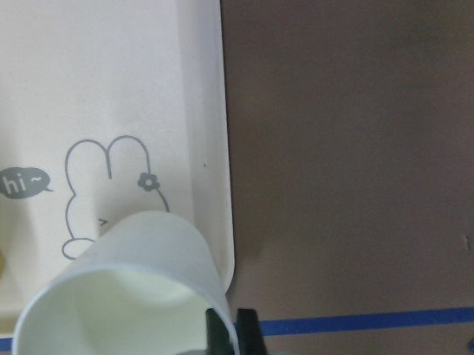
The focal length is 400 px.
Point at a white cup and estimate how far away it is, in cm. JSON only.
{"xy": [127, 305], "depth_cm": 20.9}
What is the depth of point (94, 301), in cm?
19.5
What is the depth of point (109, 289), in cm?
20.5
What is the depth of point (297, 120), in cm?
19.9
